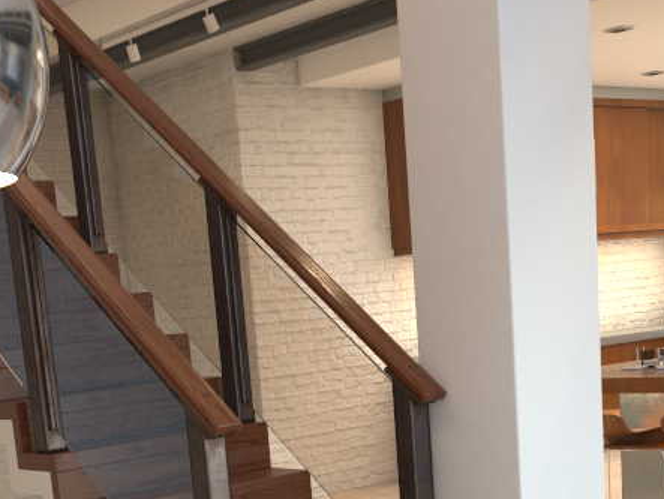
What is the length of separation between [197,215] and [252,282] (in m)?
0.44

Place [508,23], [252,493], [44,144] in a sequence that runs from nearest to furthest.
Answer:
[508,23], [252,493], [44,144]

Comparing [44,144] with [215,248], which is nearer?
[215,248]

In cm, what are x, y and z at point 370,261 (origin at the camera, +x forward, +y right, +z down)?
(985, 28, 10)

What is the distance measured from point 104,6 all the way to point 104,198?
1177 millimetres

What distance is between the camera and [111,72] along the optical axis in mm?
5964

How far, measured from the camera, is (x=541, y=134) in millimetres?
4526

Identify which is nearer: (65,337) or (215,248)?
(65,337)

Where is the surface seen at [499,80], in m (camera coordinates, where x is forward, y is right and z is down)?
(4.42, 0.52, -0.50)

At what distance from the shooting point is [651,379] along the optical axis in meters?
6.01

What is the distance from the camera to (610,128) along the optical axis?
36.3ft

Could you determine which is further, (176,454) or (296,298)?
(296,298)

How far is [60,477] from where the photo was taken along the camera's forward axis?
15.5 ft

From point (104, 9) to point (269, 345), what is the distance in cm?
240

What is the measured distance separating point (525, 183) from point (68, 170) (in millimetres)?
2641

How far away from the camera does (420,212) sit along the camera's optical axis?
4.70 meters

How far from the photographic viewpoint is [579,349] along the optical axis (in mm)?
4601

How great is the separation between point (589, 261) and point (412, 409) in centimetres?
78

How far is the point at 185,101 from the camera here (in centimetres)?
958

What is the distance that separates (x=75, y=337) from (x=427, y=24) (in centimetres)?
157

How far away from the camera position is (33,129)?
1.04 m

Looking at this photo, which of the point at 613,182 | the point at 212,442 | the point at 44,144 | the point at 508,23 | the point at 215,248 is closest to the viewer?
the point at 212,442

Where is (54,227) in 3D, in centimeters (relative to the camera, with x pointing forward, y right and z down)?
(466, -96, -8)
